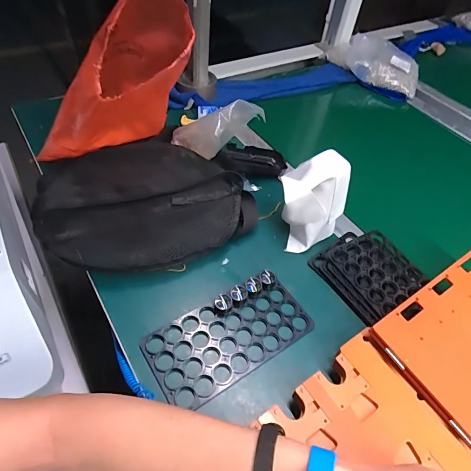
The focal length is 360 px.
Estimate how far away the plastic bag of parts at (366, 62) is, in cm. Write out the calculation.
Edge pixels: (328, 50), (414, 96)
Physical size ≈ 25.2 cm
Size in pixels = sqrt((414 - 328)^2 + (96 - 50)^2) = 98 px
Depth = focal length * physical size / size in pixels = 360 * 25.2 / 98 = 92.6 cm
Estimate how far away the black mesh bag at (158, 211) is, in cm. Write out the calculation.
Edge pixels: (34, 230), (243, 183)
Physical size ≈ 32.0 cm
Size in pixels = sqrt((243 - 34)^2 + (230 - 183)^2) = 214 px
Depth = focal length * physical size / size in pixels = 360 * 32.0 / 214 = 53.8 cm
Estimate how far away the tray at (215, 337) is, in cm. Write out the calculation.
Edge pixels: (157, 383), (292, 296)
Physical size ≈ 19.6 cm
Size in pixels = sqrt((292 - 157)^2 + (383 - 296)^2) = 161 px
Depth = focal length * physical size / size in pixels = 360 * 19.6 / 161 = 43.8 cm
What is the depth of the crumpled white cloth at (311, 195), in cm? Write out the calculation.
Edge pixels: (317, 154), (316, 243)
Physical size ≈ 12.8 cm
Size in pixels = sqrt((317 - 316)^2 + (243 - 154)^2) = 89 px
Depth = focal length * physical size / size in pixels = 360 * 12.8 / 89 = 51.8 cm
